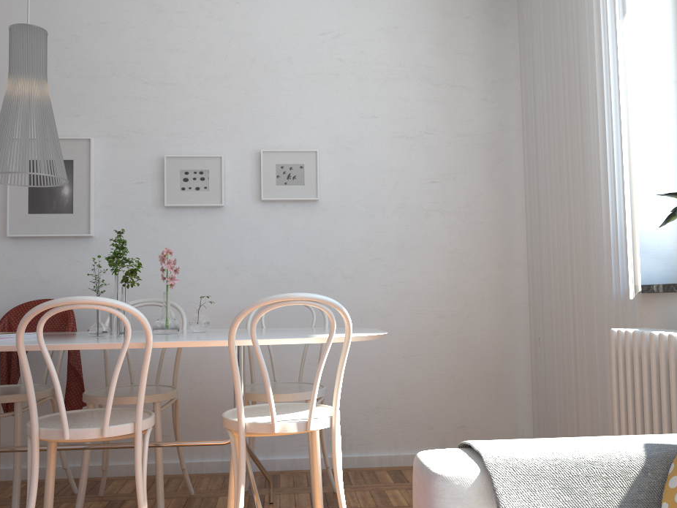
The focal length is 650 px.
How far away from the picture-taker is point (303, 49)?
11.8ft

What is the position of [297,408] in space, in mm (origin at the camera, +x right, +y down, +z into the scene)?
(-148, 553, 2311)

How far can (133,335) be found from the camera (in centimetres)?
252

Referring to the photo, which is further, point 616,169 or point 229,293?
point 229,293

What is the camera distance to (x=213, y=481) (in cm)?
322

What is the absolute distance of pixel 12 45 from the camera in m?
2.44

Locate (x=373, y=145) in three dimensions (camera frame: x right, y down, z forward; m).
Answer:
(0.19, -0.60, 3.60)

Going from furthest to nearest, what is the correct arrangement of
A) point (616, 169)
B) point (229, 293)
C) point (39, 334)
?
1. point (229, 293)
2. point (616, 169)
3. point (39, 334)

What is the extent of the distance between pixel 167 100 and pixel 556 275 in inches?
87.3

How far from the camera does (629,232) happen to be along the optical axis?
244 cm

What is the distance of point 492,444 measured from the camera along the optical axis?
122cm

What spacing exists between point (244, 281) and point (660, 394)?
6.93 ft

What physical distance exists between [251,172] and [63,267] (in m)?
1.11

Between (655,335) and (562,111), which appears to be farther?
(562,111)

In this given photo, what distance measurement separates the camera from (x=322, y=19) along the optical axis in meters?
3.63

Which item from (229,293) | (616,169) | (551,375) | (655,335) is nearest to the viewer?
(655,335)

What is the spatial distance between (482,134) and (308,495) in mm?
2138

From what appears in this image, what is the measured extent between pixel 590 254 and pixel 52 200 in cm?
265

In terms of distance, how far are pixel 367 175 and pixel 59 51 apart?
5.86ft

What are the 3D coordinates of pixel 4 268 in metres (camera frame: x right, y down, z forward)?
(-1.75, 0.08, 3.37)

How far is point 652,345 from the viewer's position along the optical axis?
6.73 ft

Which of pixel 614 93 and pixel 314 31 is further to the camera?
pixel 314 31

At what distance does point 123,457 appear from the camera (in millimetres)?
3358
